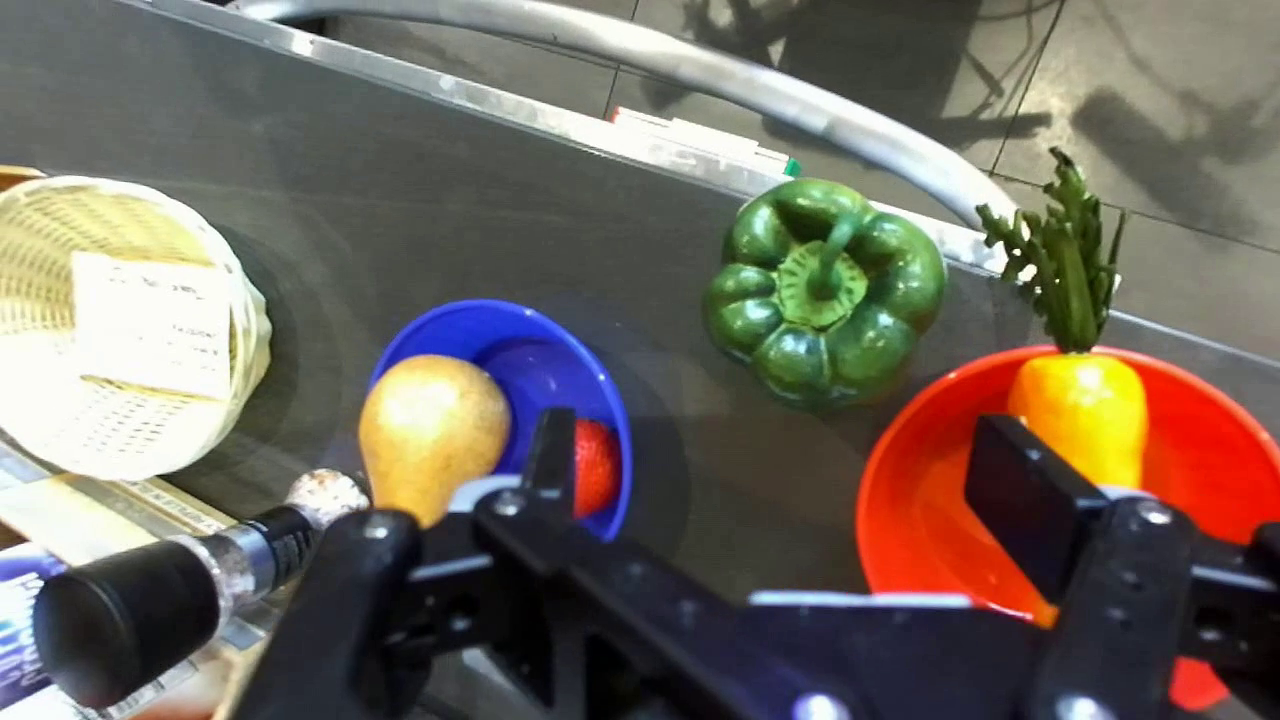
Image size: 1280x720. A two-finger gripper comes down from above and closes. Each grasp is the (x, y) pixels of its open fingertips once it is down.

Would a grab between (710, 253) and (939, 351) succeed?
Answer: Yes

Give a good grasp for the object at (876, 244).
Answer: [[754, 188], [888, 402]]

